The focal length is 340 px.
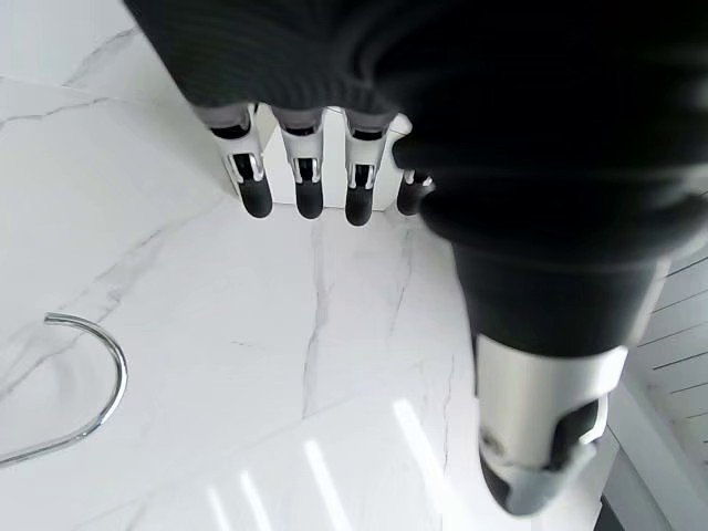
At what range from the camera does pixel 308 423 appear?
0.861m

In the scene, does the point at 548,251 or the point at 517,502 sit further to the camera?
the point at 517,502

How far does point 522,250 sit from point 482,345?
0.088 ft

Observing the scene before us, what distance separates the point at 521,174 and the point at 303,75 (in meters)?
0.049

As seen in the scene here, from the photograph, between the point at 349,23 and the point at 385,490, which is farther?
the point at 385,490

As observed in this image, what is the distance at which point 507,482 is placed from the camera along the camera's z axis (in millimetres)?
82

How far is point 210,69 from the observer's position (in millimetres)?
78

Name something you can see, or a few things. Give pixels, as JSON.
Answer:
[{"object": "tap", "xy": [122, 368]}]

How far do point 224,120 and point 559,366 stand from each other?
122 millimetres

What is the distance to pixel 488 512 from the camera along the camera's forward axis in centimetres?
105.5

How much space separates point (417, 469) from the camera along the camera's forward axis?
0.978 metres

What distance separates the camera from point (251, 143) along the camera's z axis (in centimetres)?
13.8

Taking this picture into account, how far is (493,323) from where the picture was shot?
69 mm

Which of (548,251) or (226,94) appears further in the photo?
(226,94)

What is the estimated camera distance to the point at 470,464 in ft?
3.626

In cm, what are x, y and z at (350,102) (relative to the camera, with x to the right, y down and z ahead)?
(-0.2, -4.3, 8.0)

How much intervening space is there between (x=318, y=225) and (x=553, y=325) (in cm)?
123.2

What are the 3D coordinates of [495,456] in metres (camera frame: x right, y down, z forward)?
(0.031, 0.039, 0.079)
